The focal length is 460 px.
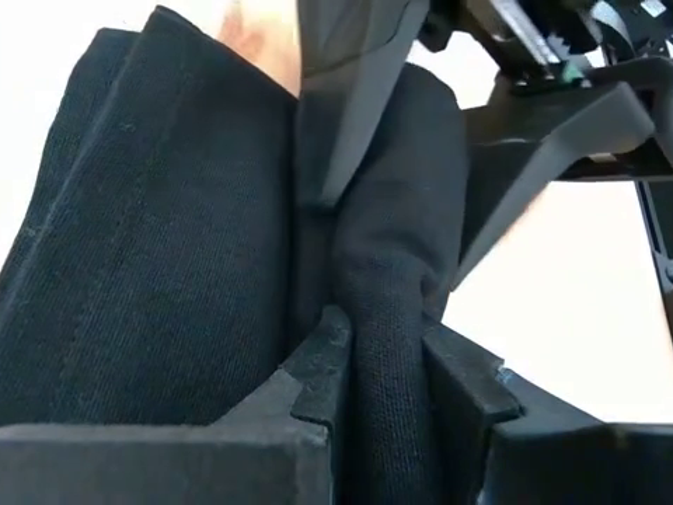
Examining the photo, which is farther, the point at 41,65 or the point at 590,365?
the point at 590,365

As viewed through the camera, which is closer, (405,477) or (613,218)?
(405,477)

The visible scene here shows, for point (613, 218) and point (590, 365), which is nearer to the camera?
point (590, 365)

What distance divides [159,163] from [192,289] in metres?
0.031

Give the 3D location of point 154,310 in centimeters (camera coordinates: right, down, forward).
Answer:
(-3.9, 1.3, 9.8)

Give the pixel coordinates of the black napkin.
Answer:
[131, 253]

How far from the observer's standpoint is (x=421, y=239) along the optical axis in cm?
10.1

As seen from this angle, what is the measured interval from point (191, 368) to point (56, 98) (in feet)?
0.231

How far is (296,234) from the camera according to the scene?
4.56 inches

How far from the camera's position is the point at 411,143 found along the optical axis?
111mm

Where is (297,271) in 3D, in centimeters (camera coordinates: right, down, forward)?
(-1.0, 0.5, 11.3)

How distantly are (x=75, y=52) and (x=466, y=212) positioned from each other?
10.6 cm

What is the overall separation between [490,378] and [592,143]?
0.091 m

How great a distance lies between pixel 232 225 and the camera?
4.35 inches

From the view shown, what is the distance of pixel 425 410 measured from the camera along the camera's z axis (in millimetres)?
80

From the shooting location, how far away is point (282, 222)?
117mm

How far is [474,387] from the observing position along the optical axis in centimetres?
6.6

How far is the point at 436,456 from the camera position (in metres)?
0.077
